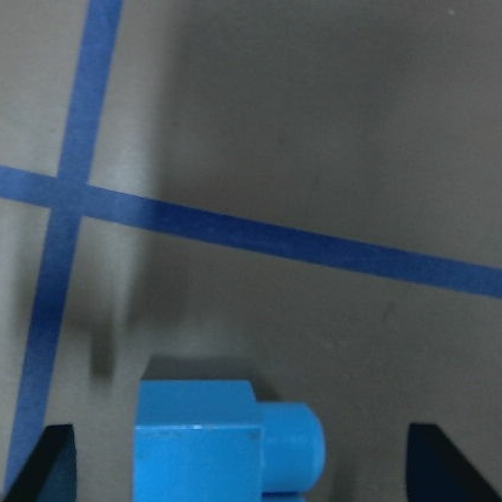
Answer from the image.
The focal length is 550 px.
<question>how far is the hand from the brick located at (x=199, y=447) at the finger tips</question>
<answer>14 mm</answer>
